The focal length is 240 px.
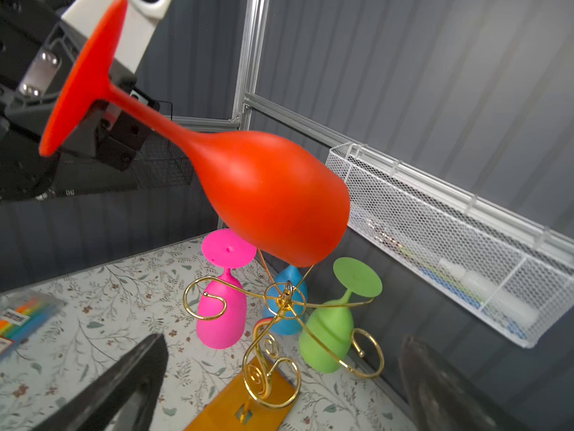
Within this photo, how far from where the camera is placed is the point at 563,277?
28.7 cm

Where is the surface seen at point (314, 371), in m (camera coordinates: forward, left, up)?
(0.588, -0.066, -0.350)

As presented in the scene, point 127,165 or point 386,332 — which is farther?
point 386,332

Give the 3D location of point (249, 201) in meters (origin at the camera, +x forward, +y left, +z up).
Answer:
(0.137, 0.022, 0.008)

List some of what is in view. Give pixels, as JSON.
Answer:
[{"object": "red wine glass", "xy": [269, 194]}, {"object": "wine glass rack", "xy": [285, 298]}]

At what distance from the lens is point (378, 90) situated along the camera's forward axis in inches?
19.92

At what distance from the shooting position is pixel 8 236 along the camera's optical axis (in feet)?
1.792

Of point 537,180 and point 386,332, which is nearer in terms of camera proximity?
point 537,180

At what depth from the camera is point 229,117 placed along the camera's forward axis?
0.794 m

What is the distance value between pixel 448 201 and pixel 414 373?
0.429 m

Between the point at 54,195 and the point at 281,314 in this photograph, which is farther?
the point at 54,195

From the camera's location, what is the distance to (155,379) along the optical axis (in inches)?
3.25

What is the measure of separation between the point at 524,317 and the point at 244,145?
1.394 feet

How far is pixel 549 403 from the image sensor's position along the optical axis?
418 mm

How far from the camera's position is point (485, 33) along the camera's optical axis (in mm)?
377

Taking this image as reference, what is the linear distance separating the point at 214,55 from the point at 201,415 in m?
0.795

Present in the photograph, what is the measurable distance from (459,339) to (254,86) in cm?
81.0

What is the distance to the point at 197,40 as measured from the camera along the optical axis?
2.030 feet
